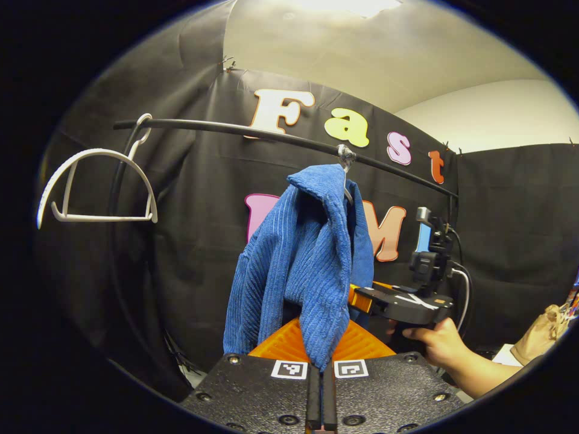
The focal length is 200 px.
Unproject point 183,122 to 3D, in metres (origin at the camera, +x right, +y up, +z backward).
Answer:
(-0.176, 0.167, -0.237)

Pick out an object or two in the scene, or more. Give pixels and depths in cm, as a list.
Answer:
- black rail [248, 131]: 27.4 cm

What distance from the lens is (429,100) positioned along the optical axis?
4.629 feet

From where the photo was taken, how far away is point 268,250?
0.471 ft

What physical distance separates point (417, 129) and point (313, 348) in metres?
1.300

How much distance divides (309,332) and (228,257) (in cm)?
61.7

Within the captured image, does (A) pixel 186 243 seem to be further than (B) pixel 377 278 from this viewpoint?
No

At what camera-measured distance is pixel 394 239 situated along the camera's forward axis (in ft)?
2.539

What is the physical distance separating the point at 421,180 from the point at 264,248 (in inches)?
18.14

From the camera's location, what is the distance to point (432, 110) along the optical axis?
1.371 m

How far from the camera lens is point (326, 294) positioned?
0.111 metres

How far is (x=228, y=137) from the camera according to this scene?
0.672 metres

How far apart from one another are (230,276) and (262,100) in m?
0.814

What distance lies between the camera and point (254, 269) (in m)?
0.143

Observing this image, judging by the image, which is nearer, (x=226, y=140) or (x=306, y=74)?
(x=226, y=140)

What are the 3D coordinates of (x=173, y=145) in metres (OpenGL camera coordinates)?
(-0.393, 0.260, -0.509)

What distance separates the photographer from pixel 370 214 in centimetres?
75.0

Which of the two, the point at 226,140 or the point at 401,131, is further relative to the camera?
the point at 401,131
